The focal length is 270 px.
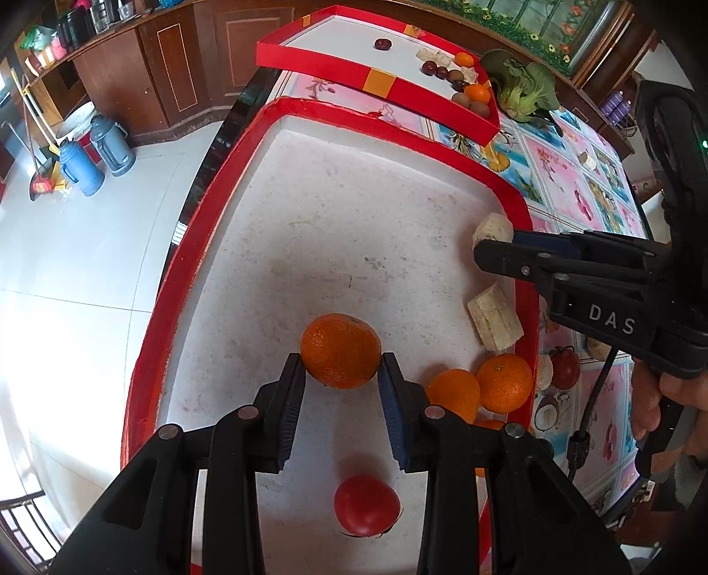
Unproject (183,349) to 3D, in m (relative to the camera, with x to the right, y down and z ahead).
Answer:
(-0.081, 0.030, 0.122)

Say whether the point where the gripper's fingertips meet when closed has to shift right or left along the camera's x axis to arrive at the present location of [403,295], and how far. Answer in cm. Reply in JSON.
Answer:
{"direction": "right", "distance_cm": 3.7}

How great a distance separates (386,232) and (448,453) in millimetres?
133

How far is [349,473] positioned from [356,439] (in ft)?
0.065

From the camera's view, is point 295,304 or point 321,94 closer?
point 295,304

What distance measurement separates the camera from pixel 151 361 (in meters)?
0.097

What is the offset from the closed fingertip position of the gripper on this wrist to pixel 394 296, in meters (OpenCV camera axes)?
(0.031, -0.031, 0.023)

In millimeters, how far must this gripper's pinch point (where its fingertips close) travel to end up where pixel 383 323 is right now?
34

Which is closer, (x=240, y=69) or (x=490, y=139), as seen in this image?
(x=490, y=139)

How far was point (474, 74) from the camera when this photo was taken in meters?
0.277

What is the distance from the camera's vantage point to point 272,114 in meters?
0.152

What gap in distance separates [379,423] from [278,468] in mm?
80

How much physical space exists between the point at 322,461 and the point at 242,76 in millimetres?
1427

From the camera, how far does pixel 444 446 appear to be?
61mm

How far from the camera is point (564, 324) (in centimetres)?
7.5

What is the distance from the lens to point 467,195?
194 millimetres

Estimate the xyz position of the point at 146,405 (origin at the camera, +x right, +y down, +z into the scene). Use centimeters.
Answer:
(-8.8, 5.2, 9.3)

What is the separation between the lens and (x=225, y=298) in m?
0.134

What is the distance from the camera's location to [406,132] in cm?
16.1

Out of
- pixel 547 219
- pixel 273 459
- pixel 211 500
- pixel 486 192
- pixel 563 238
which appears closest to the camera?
pixel 211 500

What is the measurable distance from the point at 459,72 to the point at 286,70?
0.220 meters

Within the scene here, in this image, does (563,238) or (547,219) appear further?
(547,219)

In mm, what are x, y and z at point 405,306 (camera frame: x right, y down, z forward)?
(37, 9, 154)

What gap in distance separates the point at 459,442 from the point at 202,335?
12.4 centimetres

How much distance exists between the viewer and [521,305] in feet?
0.518

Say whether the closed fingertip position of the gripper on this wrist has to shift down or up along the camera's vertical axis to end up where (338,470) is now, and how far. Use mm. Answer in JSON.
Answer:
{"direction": "down", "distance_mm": 59}

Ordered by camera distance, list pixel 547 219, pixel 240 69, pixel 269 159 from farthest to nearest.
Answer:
pixel 240 69 → pixel 547 219 → pixel 269 159
